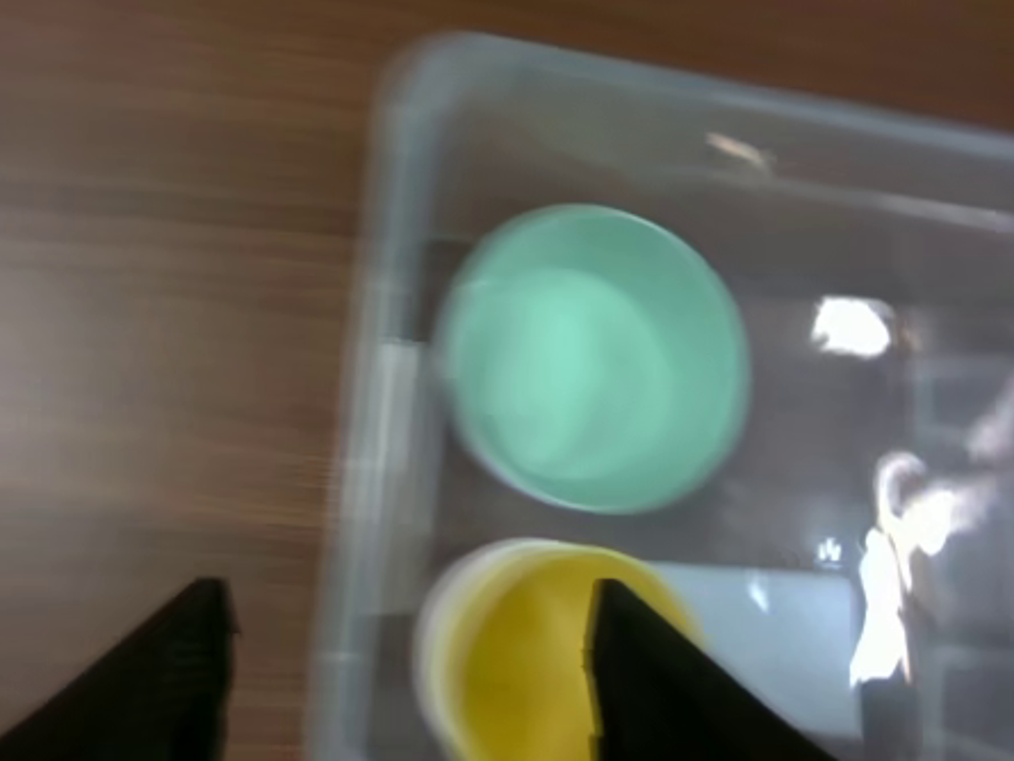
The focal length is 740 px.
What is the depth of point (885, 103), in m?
0.410
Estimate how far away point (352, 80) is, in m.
0.370
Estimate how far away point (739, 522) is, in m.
0.352
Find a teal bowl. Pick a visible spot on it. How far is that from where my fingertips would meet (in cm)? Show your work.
Where the fingertips would meet: pixel (407, 614), depth ≈ 9.5 cm
Teal bowl: pixel (591, 340), depth ≈ 33.5 cm
Ahead = object depth − fingertip depth = 33.5 − 9.5 = 24.0 cm
Right of the fingertips ≈ 8.1 cm
Down from the fingertips ≈ -3.9 cm
Straight-line distance = √(ahead² + right² + down²) = √(24.0² + 8.1² + (-3.9)²) = 25.6 cm
